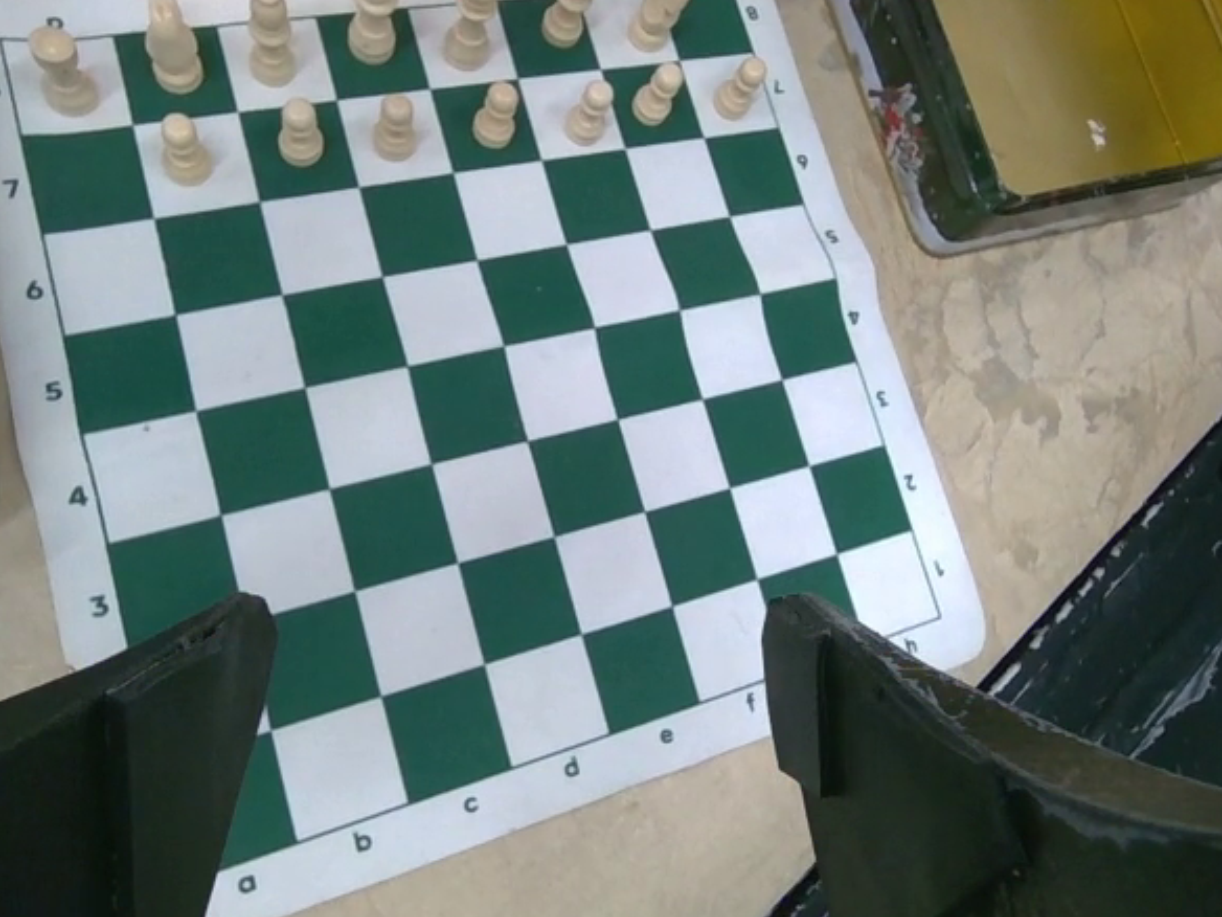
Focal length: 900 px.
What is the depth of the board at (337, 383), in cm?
34.7
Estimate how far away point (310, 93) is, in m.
0.342
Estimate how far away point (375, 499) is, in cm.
31.8
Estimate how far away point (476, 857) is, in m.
0.304
